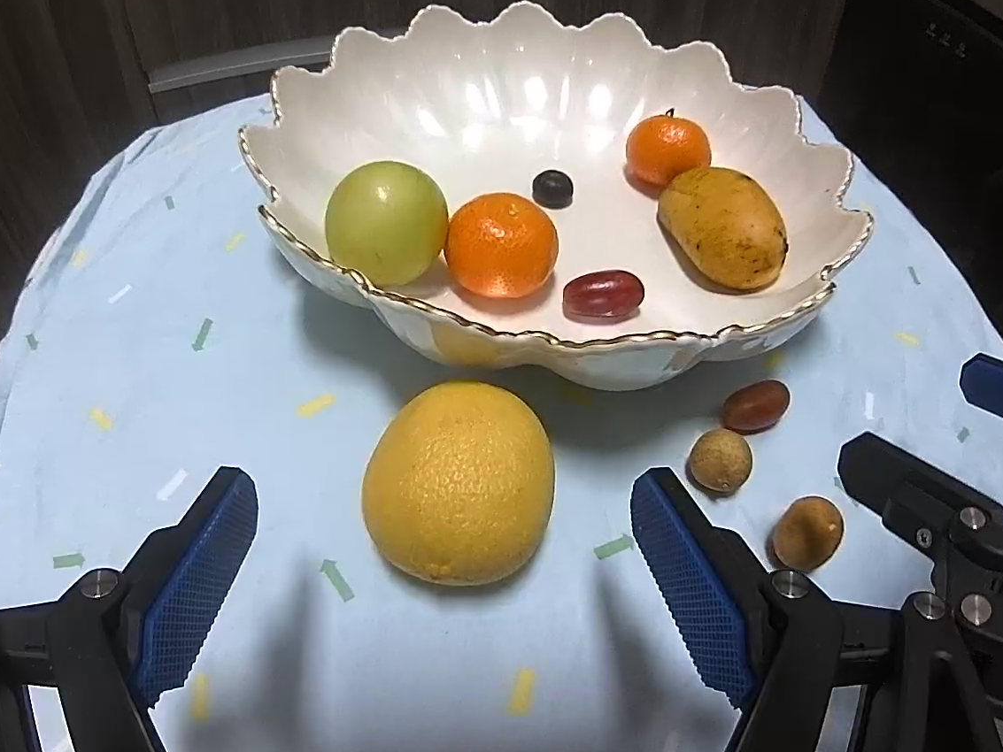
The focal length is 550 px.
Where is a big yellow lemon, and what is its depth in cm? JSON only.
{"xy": [457, 486], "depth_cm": 12.8}
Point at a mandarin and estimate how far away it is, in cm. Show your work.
Location: (501, 242)
Edges: (447, 234), (556, 256)
Span in the image = √((556 − 447)² + (256 − 234)²) = 111 px
Real span ≈ 4.3 cm
Distance = focal length × real span / span in the image = 550 × 4.3 / 111 = 21.3 cm
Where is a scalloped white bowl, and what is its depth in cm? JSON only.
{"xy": [496, 103], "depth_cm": 31.6}
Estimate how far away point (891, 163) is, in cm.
53.0
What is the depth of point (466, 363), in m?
0.167
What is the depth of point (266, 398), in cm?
19.9
